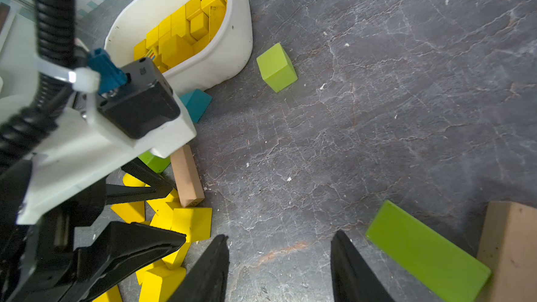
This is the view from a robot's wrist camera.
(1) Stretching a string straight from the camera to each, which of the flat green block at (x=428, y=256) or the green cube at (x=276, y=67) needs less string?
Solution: the flat green block
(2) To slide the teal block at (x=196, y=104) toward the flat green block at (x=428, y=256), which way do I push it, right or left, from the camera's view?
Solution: right
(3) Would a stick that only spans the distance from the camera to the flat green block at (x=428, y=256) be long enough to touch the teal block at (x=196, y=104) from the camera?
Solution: no
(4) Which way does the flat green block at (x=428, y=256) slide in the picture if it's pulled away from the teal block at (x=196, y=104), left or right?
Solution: right
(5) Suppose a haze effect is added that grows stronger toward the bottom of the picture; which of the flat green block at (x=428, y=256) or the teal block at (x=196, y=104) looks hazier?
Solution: the flat green block
